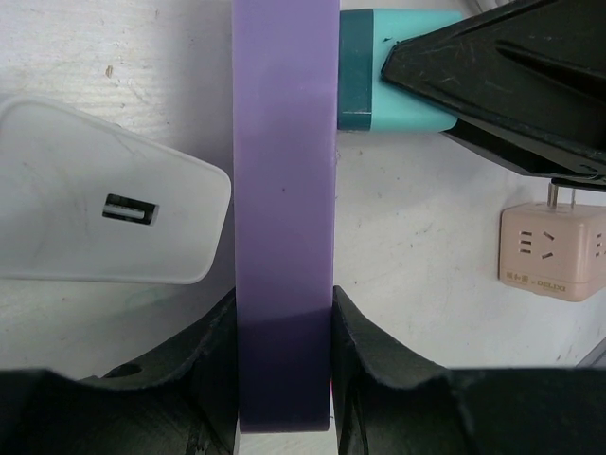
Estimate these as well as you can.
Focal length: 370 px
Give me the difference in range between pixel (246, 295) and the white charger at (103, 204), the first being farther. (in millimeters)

42 millimeters

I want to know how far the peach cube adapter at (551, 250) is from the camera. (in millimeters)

247 millimeters

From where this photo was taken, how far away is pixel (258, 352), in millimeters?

117 millimeters

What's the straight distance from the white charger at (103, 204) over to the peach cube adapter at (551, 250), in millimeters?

269 millimeters

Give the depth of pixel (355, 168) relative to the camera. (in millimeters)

189 millimeters

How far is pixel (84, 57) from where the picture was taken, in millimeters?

119 millimeters

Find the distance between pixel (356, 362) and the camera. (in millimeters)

75 millimeters

